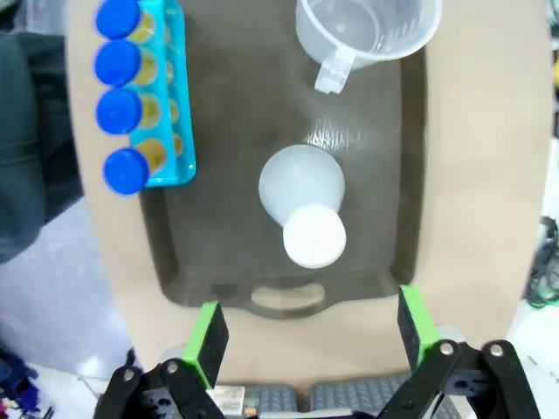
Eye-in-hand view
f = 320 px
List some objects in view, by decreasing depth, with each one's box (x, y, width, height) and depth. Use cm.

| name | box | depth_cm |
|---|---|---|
| brown plastic tray | [142, 0, 284, 319] | 29.0 |
| clear plastic measuring cup | [296, 0, 146, 93] | 26.7 |
| white plastic bottle | [259, 145, 87, 124] | 22.6 |
| blue test tube rack | [94, 0, 103, 195] | 18.5 |

